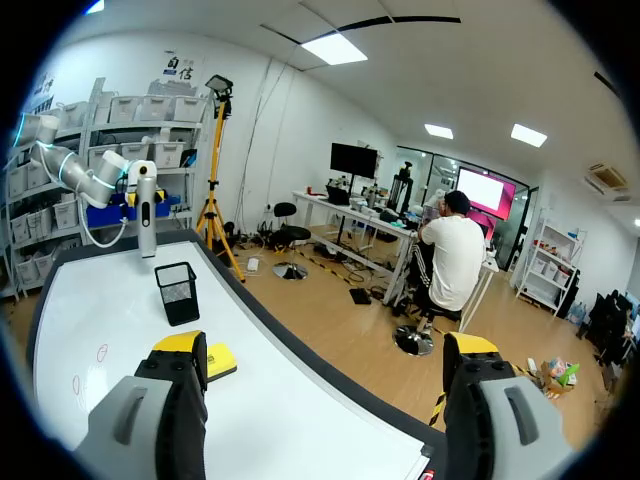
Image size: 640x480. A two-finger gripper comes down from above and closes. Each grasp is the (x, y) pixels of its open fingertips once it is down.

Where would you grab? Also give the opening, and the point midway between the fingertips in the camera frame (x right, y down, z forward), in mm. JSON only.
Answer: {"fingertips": [[156, 293], [197, 283]], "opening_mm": 90, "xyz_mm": [-279, 83, 320]}

